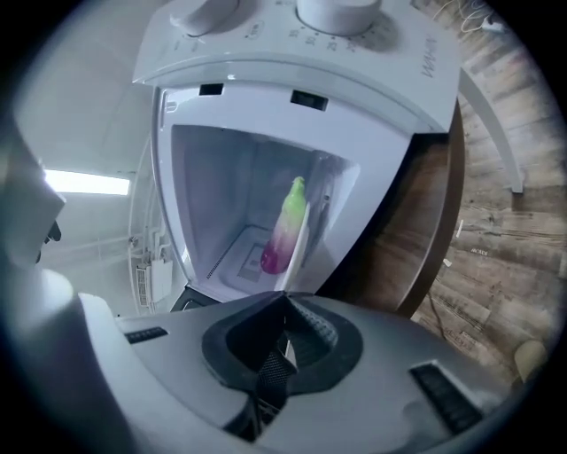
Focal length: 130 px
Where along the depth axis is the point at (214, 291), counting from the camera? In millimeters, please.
Somewhere near 222mm.
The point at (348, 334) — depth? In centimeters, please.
Its depth is about 4.8cm.
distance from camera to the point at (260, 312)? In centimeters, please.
Around 7.3cm.
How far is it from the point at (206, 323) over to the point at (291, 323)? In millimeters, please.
Straight line: 67mm.
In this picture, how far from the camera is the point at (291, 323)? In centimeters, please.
It's 9.2cm away.
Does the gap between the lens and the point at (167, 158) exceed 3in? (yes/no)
Yes
